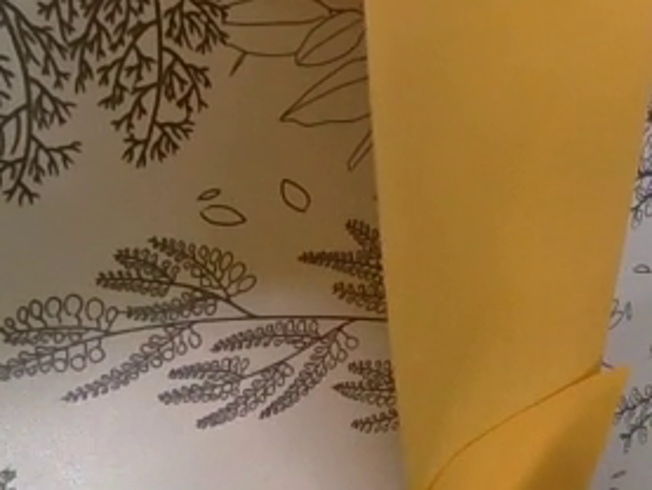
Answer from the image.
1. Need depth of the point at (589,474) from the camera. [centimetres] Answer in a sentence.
The distance between the lens and the point at (589,474) is 17.5 cm.
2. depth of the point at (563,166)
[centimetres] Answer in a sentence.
The point at (563,166) appears at a camera distance of 13.9 cm.
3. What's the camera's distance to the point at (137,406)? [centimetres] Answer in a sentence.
The z-distance from the camera to the point at (137,406) is 12.0 cm.
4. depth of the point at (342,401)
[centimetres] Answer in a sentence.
The distance from the camera to the point at (342,401) is 13.7 cm.
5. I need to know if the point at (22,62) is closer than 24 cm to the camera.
yep
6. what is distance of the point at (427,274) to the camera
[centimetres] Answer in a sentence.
Relative to the camera, the point at (427,274) sits at a depth of 12.6 cm.
